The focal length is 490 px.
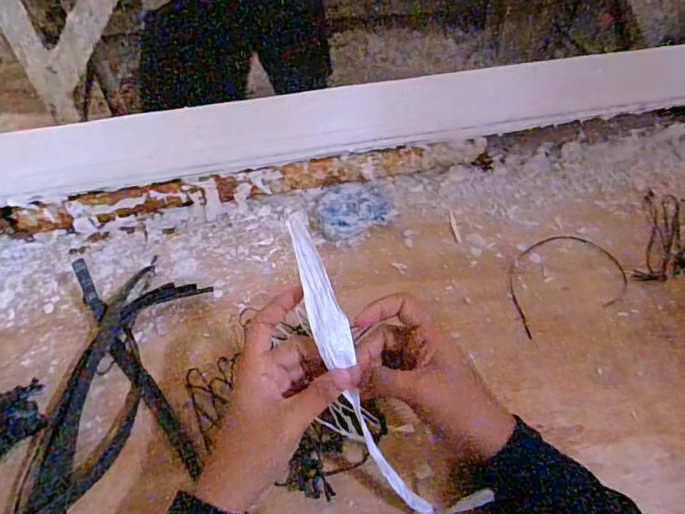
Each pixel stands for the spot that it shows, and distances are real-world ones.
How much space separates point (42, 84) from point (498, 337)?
1.354m

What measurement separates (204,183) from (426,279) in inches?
10.63

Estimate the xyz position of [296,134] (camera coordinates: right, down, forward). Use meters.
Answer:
(-0.058, -0.155, 0.617)

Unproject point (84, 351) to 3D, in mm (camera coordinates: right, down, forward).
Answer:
(-241, 88, 459)

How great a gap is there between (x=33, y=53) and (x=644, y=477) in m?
1.497

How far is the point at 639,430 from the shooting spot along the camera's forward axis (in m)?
0.425

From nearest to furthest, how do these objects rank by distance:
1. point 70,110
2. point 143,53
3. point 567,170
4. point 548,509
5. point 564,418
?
point 548,509 → point 564,418 → point 567,170 → point 143,53 → point 70,110

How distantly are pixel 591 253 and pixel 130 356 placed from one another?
1.626ft

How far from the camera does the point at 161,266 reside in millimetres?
529

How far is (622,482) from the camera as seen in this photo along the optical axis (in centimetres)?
39.5

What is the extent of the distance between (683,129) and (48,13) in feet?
4.440

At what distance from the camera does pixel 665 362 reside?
1.517ft

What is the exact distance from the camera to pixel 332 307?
352mm

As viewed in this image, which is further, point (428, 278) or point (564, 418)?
point (428, 278)

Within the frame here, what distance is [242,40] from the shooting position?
1094 millimetres

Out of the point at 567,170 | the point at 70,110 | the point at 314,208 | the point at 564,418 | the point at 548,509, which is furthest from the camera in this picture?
the point at 70,110

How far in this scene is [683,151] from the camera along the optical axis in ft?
2.141

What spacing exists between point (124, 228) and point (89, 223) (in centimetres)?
3.8

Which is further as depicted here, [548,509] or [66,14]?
[66,14]

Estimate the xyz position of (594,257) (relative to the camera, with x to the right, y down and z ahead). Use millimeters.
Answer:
(281, 0, 546)

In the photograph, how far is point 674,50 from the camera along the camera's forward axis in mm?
754

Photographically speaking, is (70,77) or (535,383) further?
(70,77)

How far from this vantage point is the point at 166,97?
3.725ft
